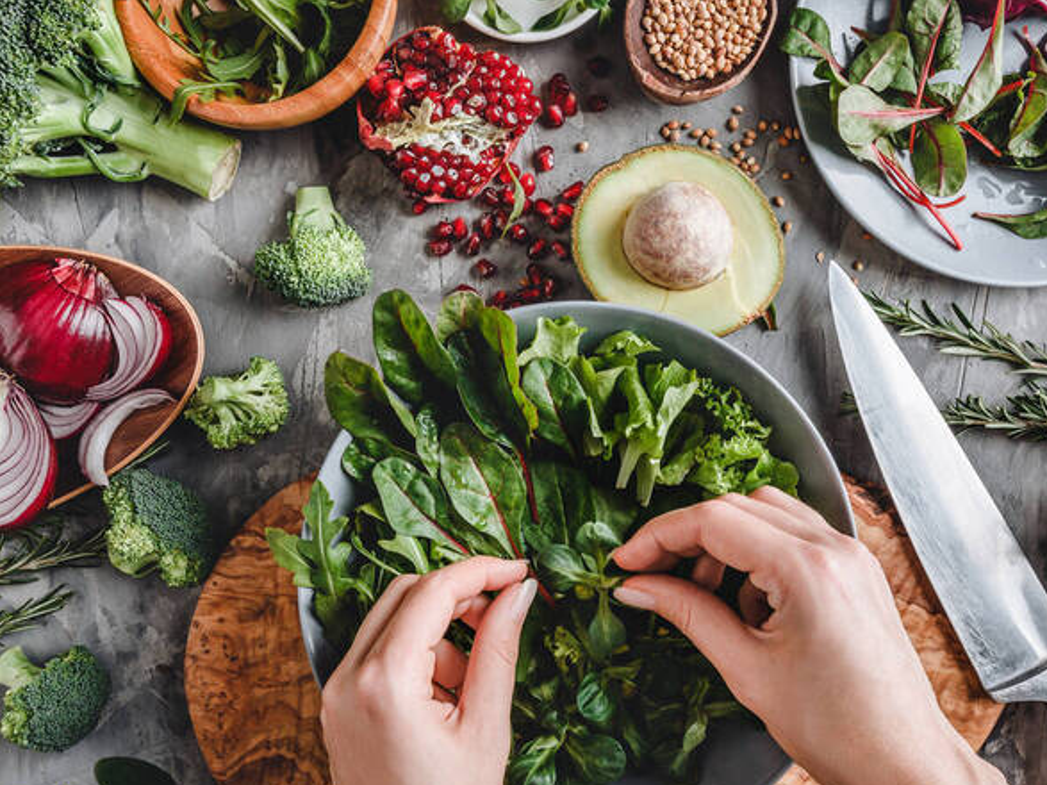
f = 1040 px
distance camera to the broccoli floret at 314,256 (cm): 45.9
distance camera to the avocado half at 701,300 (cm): 47.2
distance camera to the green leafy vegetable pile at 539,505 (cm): 41.4
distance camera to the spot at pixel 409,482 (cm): 40.0
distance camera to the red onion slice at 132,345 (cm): 44.4
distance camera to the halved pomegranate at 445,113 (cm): 46.8
